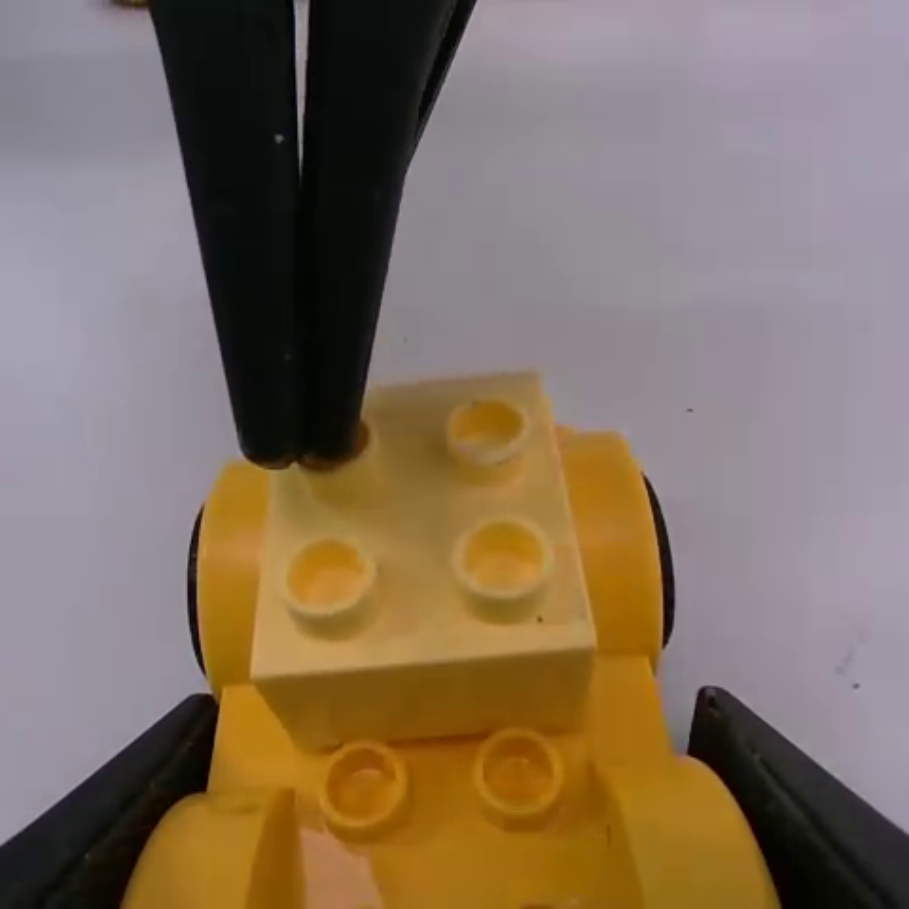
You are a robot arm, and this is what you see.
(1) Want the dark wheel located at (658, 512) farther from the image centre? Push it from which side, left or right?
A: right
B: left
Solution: B
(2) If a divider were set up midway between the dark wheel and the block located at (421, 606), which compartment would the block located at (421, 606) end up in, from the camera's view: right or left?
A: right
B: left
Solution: B
